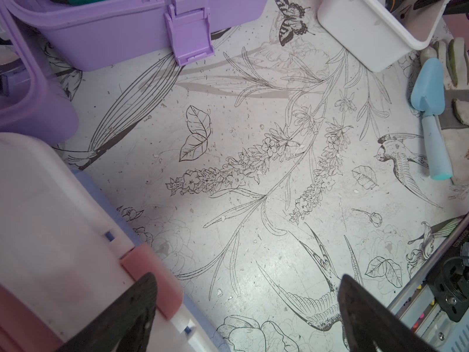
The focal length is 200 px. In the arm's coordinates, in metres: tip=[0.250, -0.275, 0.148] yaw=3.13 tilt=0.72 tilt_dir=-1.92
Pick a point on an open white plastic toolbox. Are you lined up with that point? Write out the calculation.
Open white plastic toolbox: pixel (370, 33)
Where the gripper would land if lowered straight down: (215, 246)
Offset right in the image ≈ 0.209 m
Offset up in the image ≈ 0.274 m
Image right, in the arm's axes = (cos(yaw), sin(yaw)) = (cos(3.13), sin(3.13)) = (-1.000, 0.012)
Image up, in the arm's axes = (-sin(yaw), cos(yaw)) = (-0.012, -1.000)
Move = offset right × image right + offset up × image up = 0.209 × (-1.000, 0.012) + 0.274 × (-0.012, -1.000) = (-0.212, -0.271) m
New position = tip + move = (0.250, -0.275) + (-0.212, -0.271) = (0.038, -0.546) m
Distance to move = √((-0.212)² + (-0.271)²) = 0.344 m
Lined up (within 0.02 m)? 0.344 ≥ 0.02, so no
